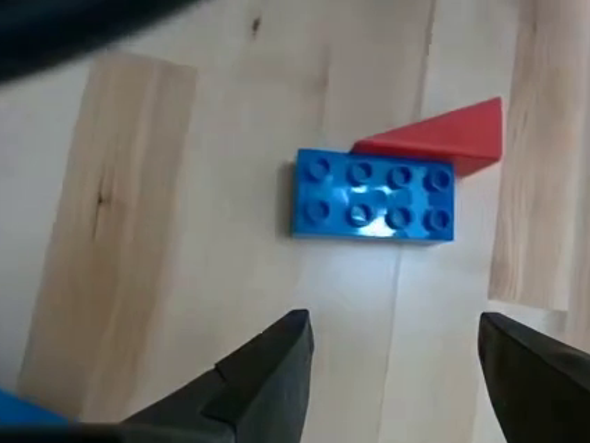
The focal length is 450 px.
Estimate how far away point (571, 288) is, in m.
0.22
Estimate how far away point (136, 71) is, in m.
0.17
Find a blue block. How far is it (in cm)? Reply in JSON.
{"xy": [368, 196], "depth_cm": 17.7}
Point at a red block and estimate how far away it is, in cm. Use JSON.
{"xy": [457, 138], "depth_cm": 18.0}
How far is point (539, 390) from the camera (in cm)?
7.9
